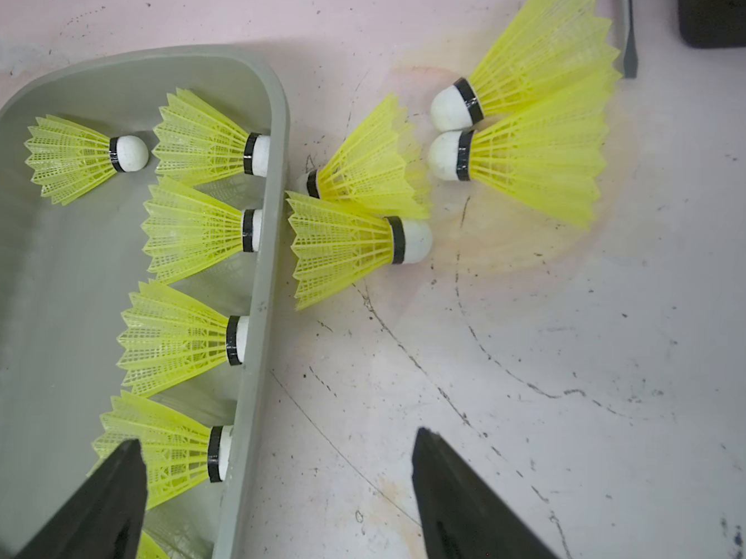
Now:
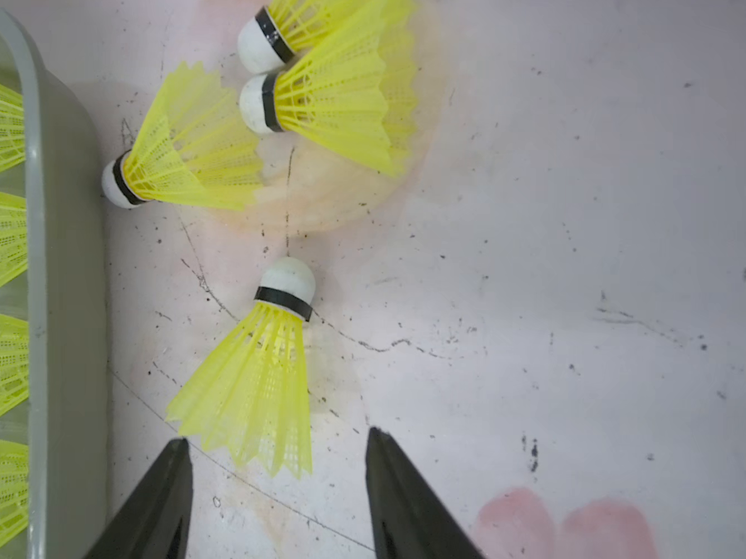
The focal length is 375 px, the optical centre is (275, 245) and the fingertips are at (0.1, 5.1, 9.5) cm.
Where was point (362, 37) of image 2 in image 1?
[582, 106]
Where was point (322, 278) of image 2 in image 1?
[491, 317]
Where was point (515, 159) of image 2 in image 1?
[707, 234]
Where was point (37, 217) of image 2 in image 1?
[272, 216]
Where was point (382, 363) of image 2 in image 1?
[552, 410]
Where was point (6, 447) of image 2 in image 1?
[176, 414]
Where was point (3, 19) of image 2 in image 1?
[262, 66]
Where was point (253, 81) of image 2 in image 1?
[447, 134]
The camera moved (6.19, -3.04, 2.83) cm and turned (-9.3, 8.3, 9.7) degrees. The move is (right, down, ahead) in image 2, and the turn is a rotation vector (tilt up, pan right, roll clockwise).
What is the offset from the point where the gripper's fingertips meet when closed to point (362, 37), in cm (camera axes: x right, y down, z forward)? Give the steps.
Match in image 1: (582, 106)
Lens distortion: small
Without the rotation = (582, 106) rotated by (9.3, -8.3, -9.7) degrees = (490, 4)
Disparity in x = 490 − 362 = 128 px
Pixels from centre = 490 − 275 = 215 px
Depth = (focal length × move right − pixels from centre × move ahead) ÷ disparity = (375 × 6.19 − 215 × 2.83) ÷ 128 = (2321.25 − 608.45) ÷ 128 = 1712.8 ÷ 128 = 13.4 cm
Right of the camera ≈ 3.1 cm
Down from the camera ≈ -6.9 cm
Offset = (right, down, depth) − fingertips = (3.1, -6.9, 13.4) − (0.1, 5.1, 9.5) = (3.0, -12.0, 3.9) cm
Between the fingers? no
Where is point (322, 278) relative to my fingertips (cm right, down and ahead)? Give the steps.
Match in image 1: (491, 317)
Lens distortion: small
Without the rotation = (491, 317) rotated by (9.3, -8.3, -9.7) degrees = (425, 223)
Disparity in x = 425 − 322 = 103 px
Pixels from centre = 425 − 275 = 150 px
Depth = (focal length × move right − pixels from centre × move ahead) ÷ disparity = (375 × 6.19 − 150 × 2.83) ÷ 103 = (2321.25 − 424.5) ÷ 103 = 1896.75 ÷ 103 = 18.4 cm
Right of the camera = (x − centre x) × depth ÷ focal length = (322 − 275) × 18.4 ÷ 375 = 2.3 cm
Down from the camera = (y − centre y) × depth ÷ focal length = (278 − 245) × 18.4 ÷ 375 = 1.6 cm
Offset = (right, down, depth) − fingertips = (2.3, 1.6, 18.4) − (0.1, 5.1, 9.5) = (2.2, -3.5, 8.9) cm
Between the fingers? no
